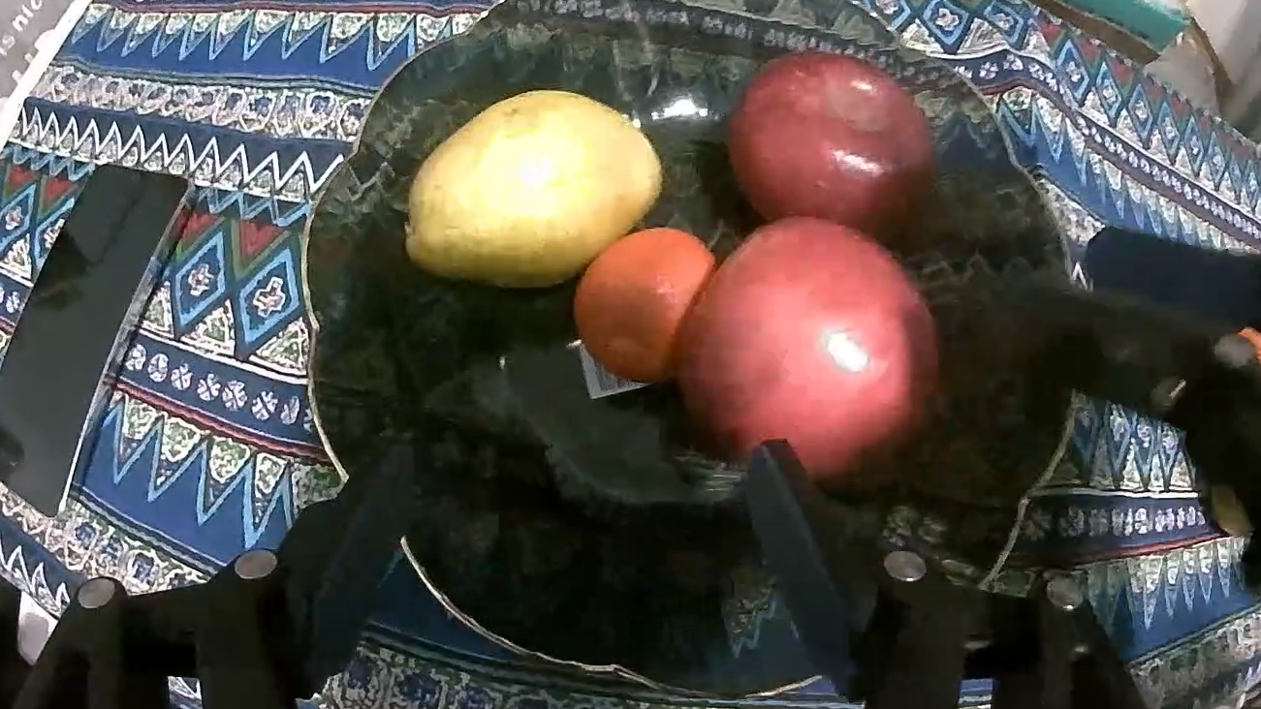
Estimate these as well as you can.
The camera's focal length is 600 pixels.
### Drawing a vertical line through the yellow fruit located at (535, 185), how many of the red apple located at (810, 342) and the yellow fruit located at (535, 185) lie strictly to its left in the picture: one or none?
None

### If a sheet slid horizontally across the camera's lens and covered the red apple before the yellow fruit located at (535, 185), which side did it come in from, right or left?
Right

